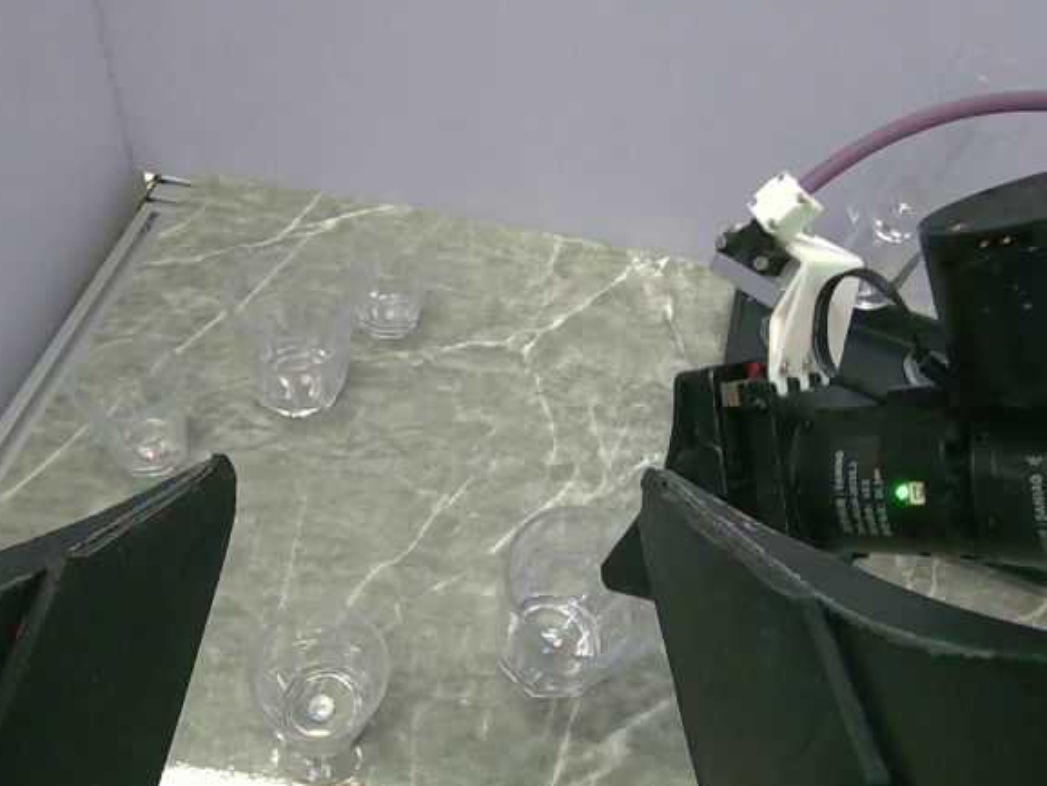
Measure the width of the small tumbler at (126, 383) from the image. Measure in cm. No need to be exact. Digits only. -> 7
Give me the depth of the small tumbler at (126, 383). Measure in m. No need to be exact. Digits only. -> 0.49
